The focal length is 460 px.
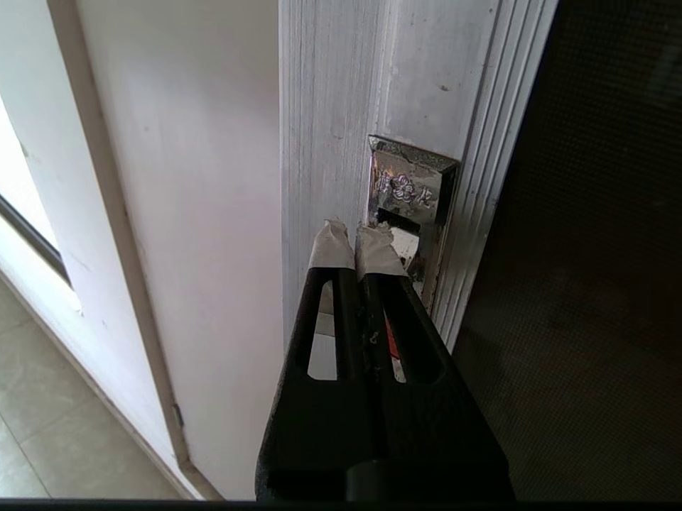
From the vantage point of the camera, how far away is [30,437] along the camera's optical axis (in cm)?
155.2

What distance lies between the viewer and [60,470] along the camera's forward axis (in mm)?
1465

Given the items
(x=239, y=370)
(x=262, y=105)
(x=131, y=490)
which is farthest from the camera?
(x=131, y=490)

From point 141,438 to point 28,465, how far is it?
442 mm

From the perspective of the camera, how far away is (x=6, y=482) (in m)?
1.434

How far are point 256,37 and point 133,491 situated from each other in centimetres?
145.8

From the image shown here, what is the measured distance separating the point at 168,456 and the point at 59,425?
0.581 meters

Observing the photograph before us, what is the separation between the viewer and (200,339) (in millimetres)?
802

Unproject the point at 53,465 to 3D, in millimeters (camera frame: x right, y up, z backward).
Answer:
(-966, -706, -1477)

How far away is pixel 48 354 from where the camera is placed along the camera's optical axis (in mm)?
1817

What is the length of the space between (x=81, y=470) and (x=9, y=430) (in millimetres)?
358

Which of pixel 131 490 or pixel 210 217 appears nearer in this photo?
pixel 210 217

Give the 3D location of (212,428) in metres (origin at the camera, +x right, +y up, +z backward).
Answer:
(-0.288, -0.386, -1.006)

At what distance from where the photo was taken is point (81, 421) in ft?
5.230

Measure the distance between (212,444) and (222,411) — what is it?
0.213m

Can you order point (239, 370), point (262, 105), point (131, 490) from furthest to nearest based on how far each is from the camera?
point (131, 490)
point (239, 370)
point (262, 105)

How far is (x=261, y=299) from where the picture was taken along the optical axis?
0.611m

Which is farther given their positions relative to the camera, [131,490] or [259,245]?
[131,490]

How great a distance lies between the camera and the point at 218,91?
0.473 metres

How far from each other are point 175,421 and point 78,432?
25.52 inches

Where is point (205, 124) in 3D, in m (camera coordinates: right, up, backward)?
(-0.153, 0.148, -0.511)

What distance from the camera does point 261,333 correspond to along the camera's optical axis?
0.650 meters

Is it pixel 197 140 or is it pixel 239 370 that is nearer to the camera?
pixel 197 140
